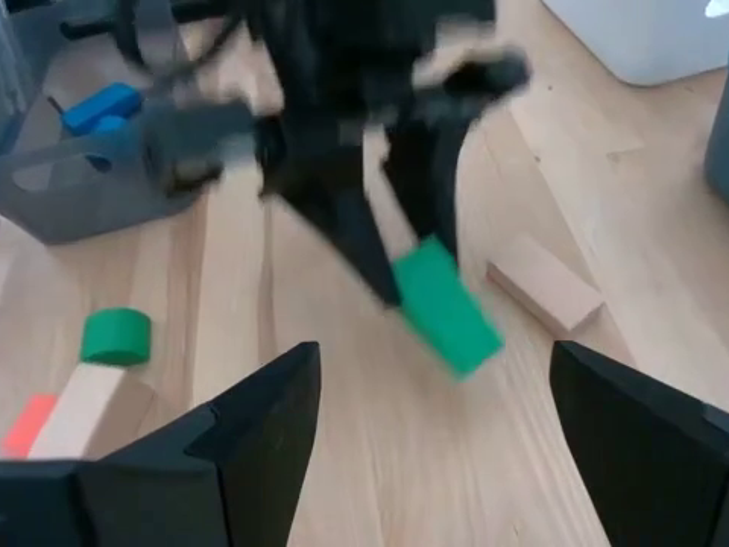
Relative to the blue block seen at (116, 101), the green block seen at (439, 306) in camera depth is closer.
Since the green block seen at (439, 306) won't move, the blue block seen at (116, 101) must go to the right in the image to meet it.
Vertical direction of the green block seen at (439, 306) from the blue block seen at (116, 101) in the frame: down
